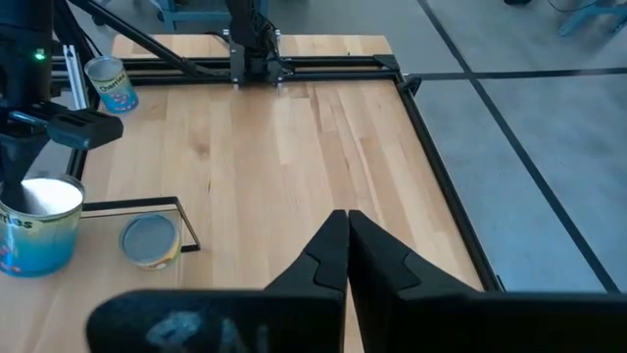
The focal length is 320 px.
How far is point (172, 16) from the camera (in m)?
2.086
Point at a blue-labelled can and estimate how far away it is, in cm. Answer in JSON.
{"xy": [40, 204], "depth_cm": 31.7}
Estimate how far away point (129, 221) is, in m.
0.380
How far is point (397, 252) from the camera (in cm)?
7.4
